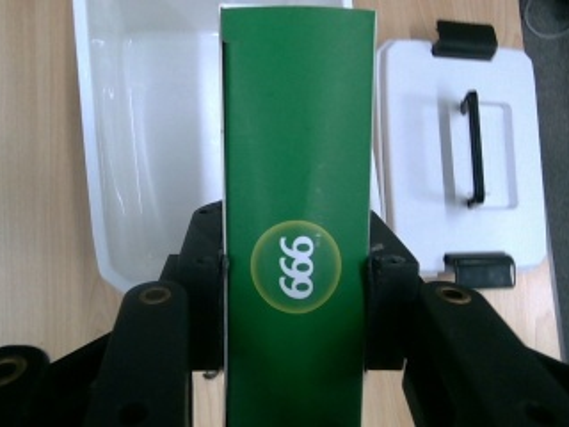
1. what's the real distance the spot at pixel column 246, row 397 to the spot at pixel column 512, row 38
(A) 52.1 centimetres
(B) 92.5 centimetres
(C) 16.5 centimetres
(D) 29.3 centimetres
(A) 52.1 centimetres
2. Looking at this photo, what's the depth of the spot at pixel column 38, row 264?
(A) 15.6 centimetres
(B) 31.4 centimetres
(B) 31.4 centimetres
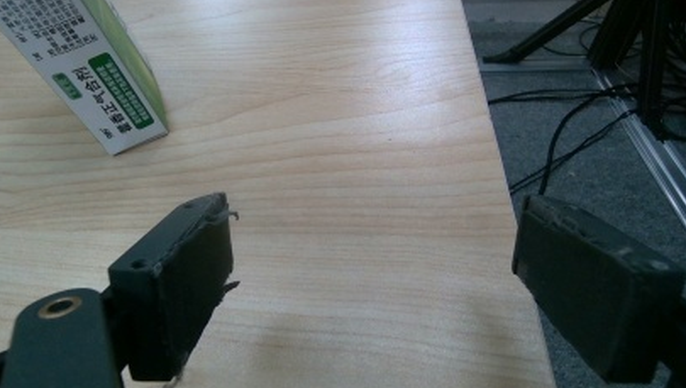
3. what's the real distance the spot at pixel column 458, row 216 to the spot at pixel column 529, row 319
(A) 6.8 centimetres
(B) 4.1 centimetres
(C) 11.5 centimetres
(B) 4.1 centimetres
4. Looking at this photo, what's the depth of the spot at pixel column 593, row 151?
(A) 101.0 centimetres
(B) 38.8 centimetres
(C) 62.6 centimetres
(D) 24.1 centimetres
(A) 101.0 centimetres
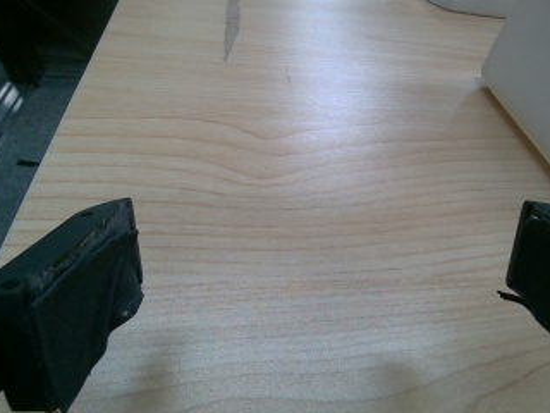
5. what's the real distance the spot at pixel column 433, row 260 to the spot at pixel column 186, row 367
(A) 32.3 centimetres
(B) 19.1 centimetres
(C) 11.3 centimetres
(C) 11.3 centimetres
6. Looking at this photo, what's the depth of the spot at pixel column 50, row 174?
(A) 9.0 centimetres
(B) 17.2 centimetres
(B) 17.2 centimetres
